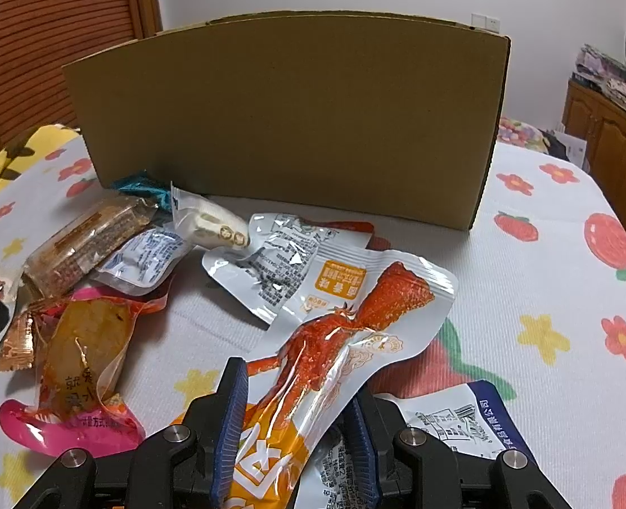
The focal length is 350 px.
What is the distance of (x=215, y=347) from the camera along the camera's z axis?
14.4 cm

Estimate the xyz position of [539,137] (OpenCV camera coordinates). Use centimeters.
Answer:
(85.5, -45.4, 104.9)

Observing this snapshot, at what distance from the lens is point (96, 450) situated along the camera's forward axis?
94 mm

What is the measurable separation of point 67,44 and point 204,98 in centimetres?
94.7

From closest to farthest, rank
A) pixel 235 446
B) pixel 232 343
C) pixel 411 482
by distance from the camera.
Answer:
1. pixel 411 482
2. pixel 235 446
3. pixel 232 343

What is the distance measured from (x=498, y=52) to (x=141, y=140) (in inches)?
9.21

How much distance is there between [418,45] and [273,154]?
0.108 meters

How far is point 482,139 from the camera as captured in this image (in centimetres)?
16.3

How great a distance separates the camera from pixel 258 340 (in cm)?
14.6

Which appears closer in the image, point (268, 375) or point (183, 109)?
point (268, 375)

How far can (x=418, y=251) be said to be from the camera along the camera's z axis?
19.1 cm

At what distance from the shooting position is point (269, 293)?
0.158 m

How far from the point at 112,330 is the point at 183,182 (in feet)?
0.486

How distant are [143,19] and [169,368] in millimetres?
1329

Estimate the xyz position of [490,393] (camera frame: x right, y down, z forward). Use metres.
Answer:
(0.066, 0.049, 0.107)

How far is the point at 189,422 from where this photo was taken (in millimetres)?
78

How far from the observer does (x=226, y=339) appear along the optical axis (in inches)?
5.80

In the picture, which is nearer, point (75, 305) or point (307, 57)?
point (75, 305)

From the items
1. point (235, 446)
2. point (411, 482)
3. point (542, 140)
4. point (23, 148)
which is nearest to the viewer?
point (411, 482)

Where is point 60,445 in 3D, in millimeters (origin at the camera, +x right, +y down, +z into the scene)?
(-95, 70, 90)

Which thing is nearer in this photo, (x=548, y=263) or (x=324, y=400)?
(x=324, y=400)

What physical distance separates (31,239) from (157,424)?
218 millimetres

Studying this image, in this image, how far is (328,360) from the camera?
0.367ft
